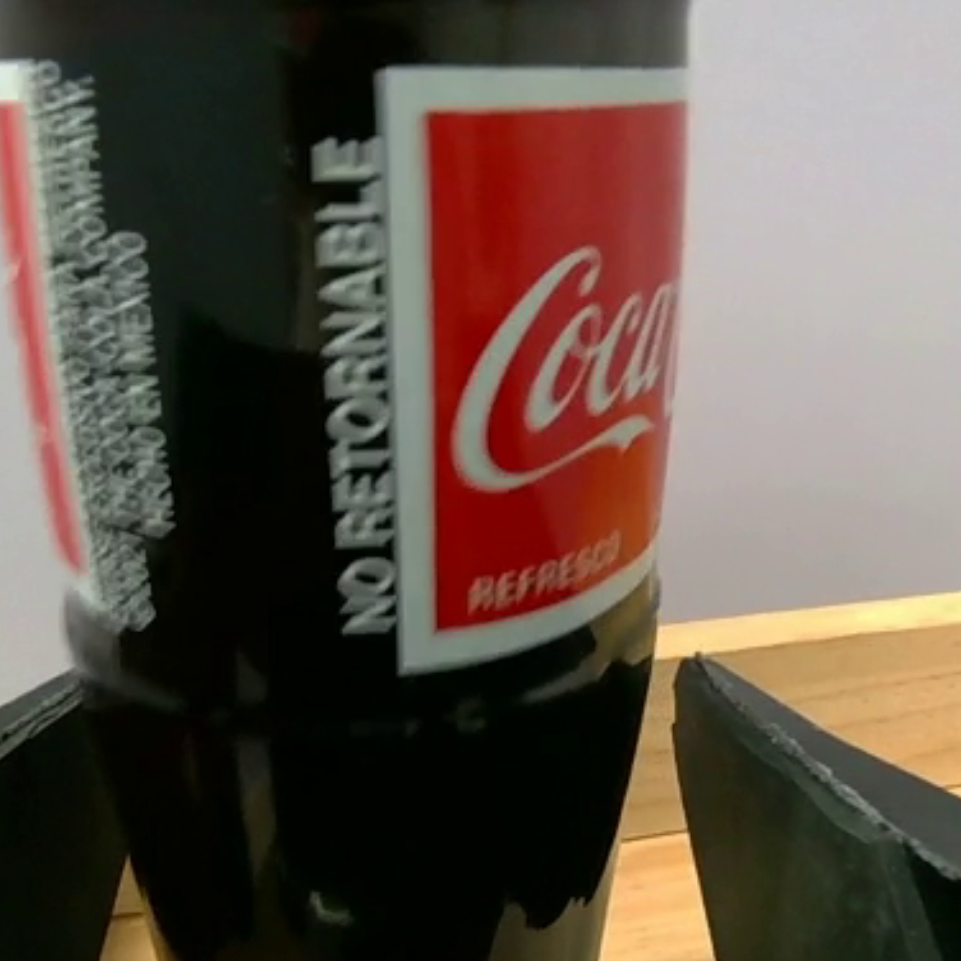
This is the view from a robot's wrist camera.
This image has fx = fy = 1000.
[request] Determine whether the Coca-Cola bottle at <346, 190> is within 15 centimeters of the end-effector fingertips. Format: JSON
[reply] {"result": true}
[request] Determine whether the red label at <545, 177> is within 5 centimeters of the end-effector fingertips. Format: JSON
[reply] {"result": false}
